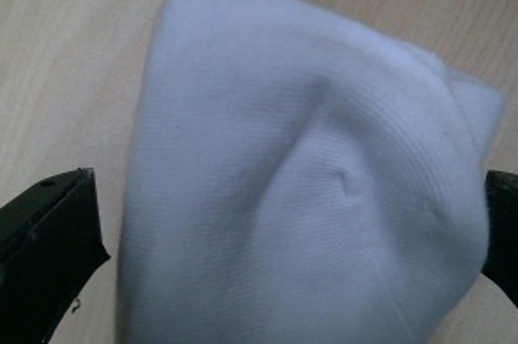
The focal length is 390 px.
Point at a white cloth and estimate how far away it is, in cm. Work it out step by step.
Position in the image: (304, 246)
Edge pixels: (130, 174), (485, 212)
Size in the image = √((485 - 130)² + (212 - 174)²) = 357 px
Real size ≈ 6.9 cm
Distance = focal length · real size / size in the image = 390 · 6.9 / 357 = 7.5 cm
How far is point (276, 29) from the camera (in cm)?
7.0
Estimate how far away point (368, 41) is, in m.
0.07
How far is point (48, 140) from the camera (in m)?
0.12
